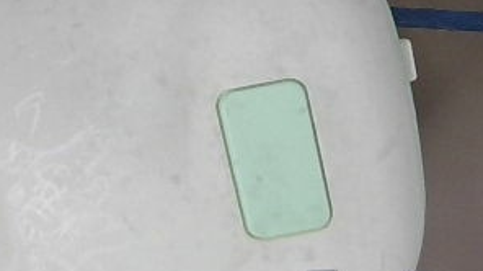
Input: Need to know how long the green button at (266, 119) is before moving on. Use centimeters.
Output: From one end to the other, the green button at (266, 119) is roughly 4.4 cm.
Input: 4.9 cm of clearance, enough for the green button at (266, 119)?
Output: yes
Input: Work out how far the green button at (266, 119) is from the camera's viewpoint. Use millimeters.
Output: In this image, the depth of the green button at (266, 119) is roughly 211 mm.
